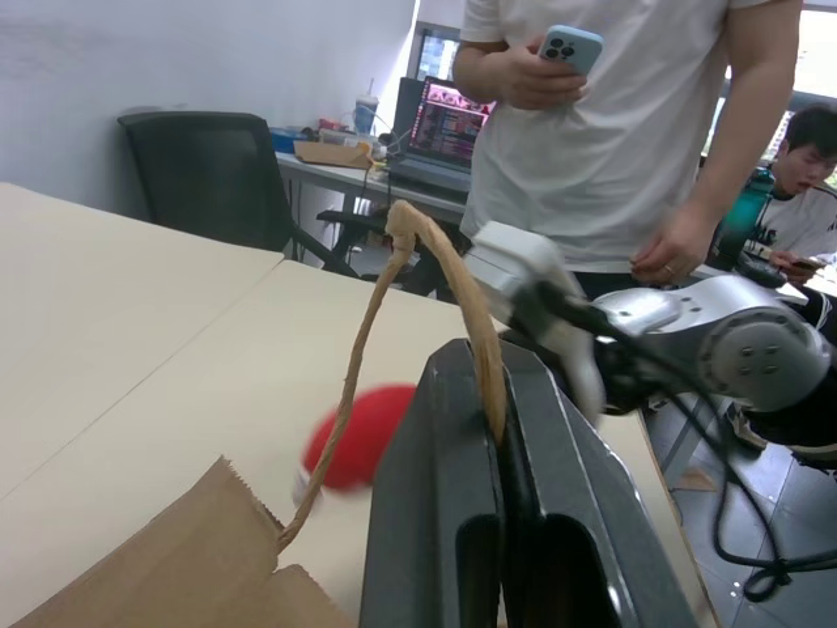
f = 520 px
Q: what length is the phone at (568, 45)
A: ~3.1 inches
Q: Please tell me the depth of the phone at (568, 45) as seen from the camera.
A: ~27.6 inches
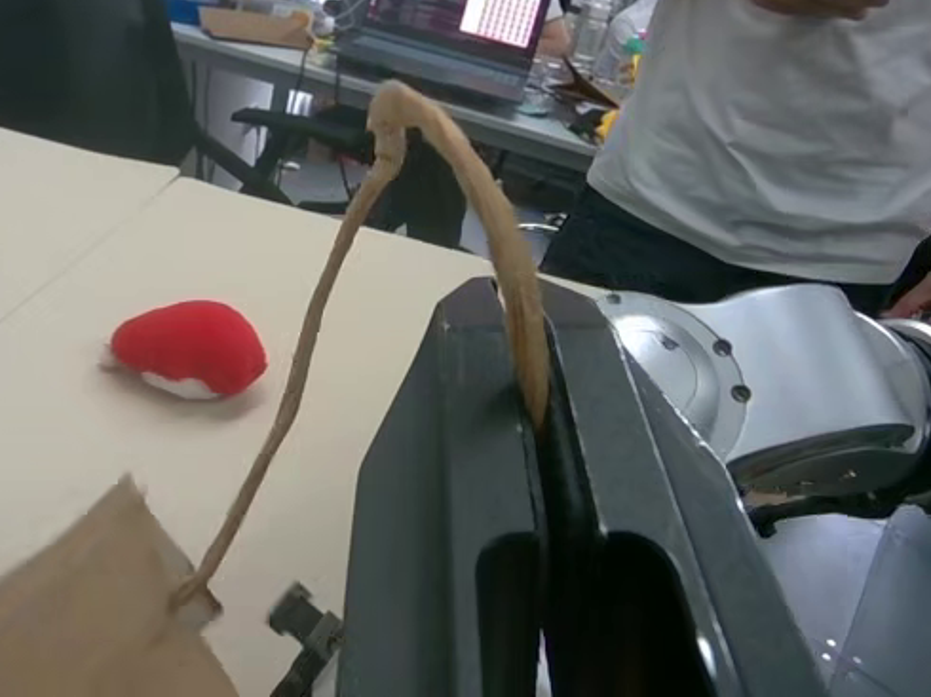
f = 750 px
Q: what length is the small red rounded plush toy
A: ~3.5 inches
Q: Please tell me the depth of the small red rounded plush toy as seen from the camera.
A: ~16.8 inches
